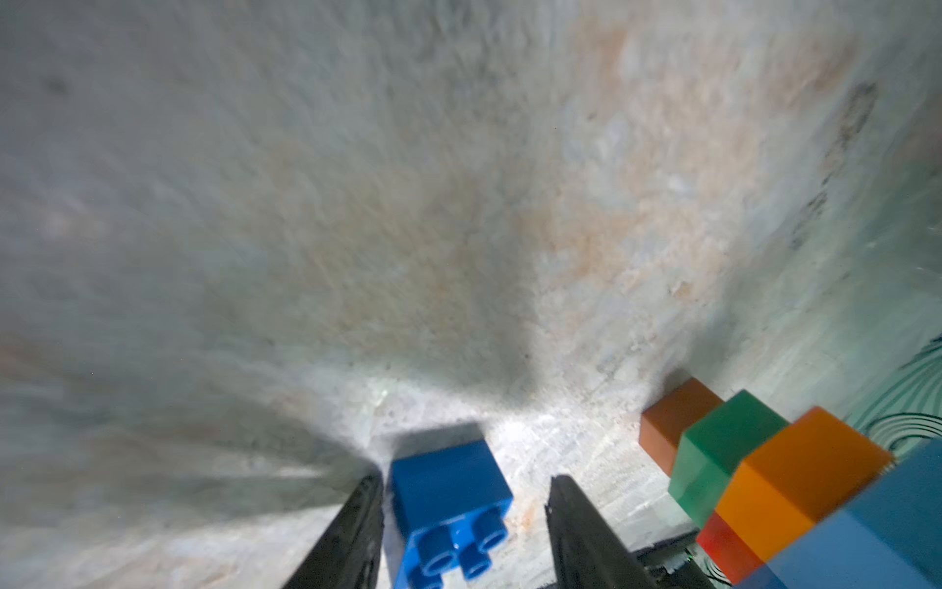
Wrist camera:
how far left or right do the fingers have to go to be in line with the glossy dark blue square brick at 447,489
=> Left by 5 mm.
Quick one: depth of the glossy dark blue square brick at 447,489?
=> 90 mm.
